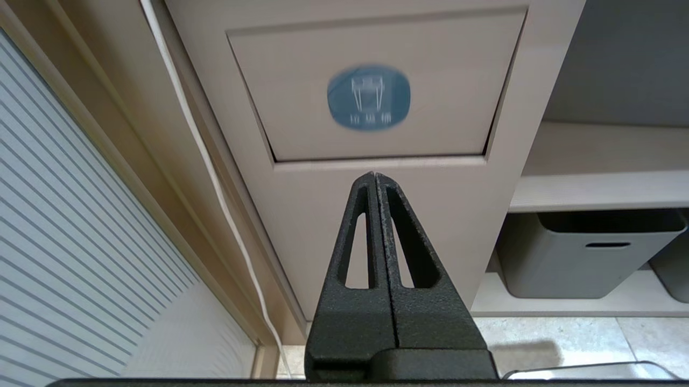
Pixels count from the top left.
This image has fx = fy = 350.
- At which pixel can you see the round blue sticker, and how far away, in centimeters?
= column 369, row 97, 43.0 cm
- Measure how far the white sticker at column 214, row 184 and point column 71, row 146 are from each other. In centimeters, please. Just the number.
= not visible
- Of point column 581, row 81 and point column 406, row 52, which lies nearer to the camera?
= point column 406, row 52
